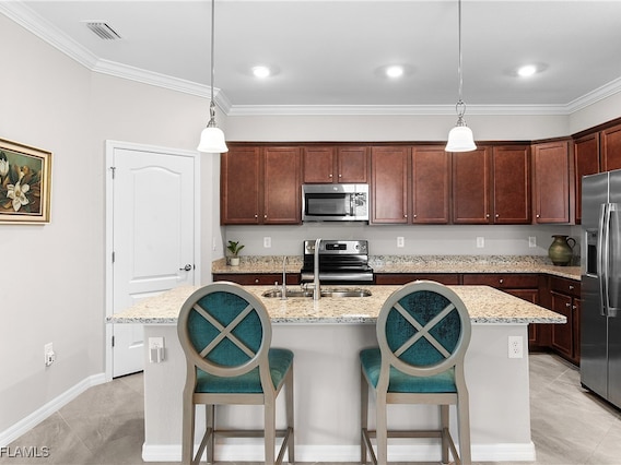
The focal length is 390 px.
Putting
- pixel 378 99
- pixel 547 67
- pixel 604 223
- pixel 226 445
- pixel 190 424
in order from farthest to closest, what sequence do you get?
pixel 378 99 > pixel 547 67 > pixel 604 223 > pixel 226 445 > pixel 190 424

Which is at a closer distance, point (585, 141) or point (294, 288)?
point (294, 288)

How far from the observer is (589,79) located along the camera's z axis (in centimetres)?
360

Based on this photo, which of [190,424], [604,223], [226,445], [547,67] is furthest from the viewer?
[547,67]

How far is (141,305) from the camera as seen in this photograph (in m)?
2.20

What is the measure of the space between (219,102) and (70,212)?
1.82 meters

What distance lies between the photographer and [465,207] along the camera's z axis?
4.25 m

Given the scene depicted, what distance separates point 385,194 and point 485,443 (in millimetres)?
2672

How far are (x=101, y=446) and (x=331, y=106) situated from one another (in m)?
3.71

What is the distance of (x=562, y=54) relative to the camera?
3.11 metres

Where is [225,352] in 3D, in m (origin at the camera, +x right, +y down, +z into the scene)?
(-0.37, 0.52, 1.73)

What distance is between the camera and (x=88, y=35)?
2.95 metres

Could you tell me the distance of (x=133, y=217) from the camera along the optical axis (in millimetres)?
3554

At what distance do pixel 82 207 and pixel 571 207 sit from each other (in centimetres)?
458

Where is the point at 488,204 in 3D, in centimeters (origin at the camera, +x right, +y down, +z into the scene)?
(195, -31, 423)

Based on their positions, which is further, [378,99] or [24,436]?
[378,99]

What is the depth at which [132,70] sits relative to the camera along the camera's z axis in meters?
3.50

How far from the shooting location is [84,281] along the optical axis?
327cm

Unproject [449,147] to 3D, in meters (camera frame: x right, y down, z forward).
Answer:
(0.85, -0.52, 2.37)

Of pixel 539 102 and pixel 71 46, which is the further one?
pixel 539 102

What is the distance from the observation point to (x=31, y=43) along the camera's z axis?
270 cm

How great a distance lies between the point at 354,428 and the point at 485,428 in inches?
28.6

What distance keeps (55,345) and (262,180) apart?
2.39 m
